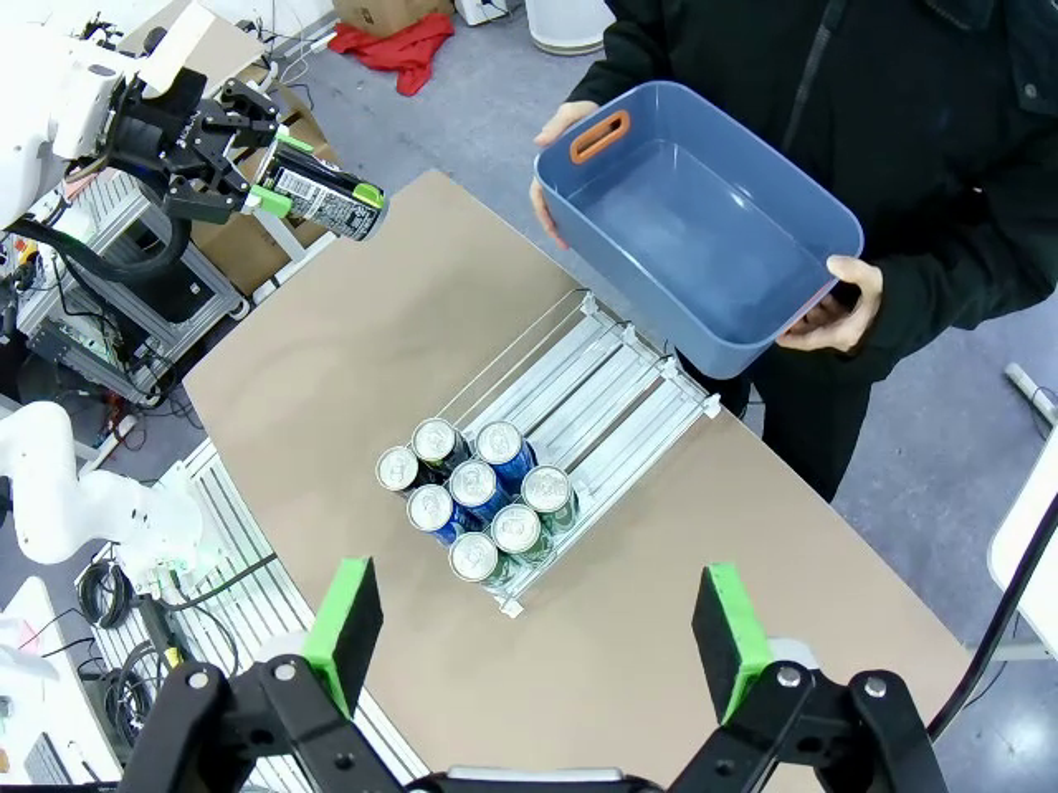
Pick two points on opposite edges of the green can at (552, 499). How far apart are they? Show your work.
Physical size: about 4.5 cm
Endpoints: (536, 511), (570, 486)
Size in pixels = sqrt((570 - 536)^2 + (511 - 486)^2) = 42 px
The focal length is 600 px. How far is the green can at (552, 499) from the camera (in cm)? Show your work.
Distance = focal length * physical size / size in pixels = 600 * 4.5 / 42 = 64.3 cm
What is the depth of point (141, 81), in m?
0.30
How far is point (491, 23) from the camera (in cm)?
252.0
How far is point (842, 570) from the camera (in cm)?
65.2
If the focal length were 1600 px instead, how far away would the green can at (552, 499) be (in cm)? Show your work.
Distance = focal length * physical size / size in pixels = 1600 * 4.5 / 42 = 171.4 cm
